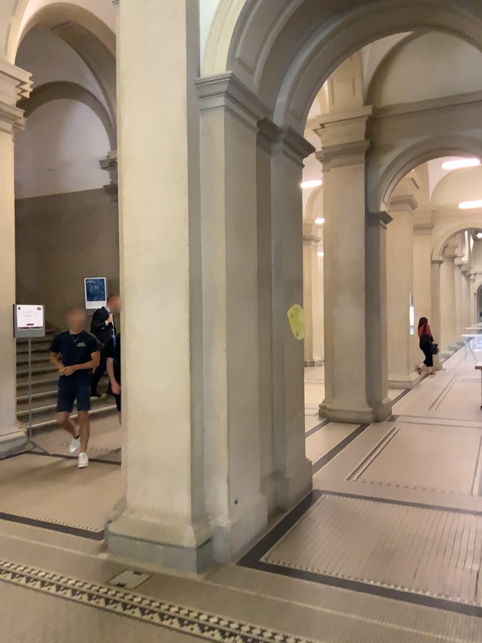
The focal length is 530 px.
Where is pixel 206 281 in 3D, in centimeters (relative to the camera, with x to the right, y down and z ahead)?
(-23, -22, 360)

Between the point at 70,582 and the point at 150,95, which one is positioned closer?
the point at 70,582

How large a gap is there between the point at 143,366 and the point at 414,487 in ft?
9.32

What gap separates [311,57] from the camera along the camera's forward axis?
4.52 m

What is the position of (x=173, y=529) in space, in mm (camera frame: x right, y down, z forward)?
(-440, 1419, 3512)

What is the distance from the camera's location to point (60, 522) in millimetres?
4207

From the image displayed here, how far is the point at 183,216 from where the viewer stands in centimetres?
350

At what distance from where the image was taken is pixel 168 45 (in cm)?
354

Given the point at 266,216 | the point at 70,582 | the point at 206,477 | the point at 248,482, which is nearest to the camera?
the point at 70,582

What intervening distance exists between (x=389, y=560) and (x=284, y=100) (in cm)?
361

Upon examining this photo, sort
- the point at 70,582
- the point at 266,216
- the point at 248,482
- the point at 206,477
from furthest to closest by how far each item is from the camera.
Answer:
1. the point at 266,216
2. the point at 248,482
3. the point at 206,477
4. the point at 70,582

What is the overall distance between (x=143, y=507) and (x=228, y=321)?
1.39 meters

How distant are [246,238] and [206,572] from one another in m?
2.26

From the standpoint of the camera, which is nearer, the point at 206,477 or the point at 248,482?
the point at 206,477

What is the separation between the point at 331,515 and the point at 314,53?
12.6 ft

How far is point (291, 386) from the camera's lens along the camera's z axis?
469cm

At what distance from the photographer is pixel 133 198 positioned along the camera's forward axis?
369cm

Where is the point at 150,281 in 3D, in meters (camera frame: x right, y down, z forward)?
(-0.61, -0.22, 3.61)

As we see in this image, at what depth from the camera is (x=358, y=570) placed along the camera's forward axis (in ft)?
11.0

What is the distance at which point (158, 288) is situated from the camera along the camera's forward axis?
3582 millimetres

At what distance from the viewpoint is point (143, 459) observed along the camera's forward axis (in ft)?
11.9

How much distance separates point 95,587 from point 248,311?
6.64ft

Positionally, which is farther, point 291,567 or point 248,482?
point 248,482
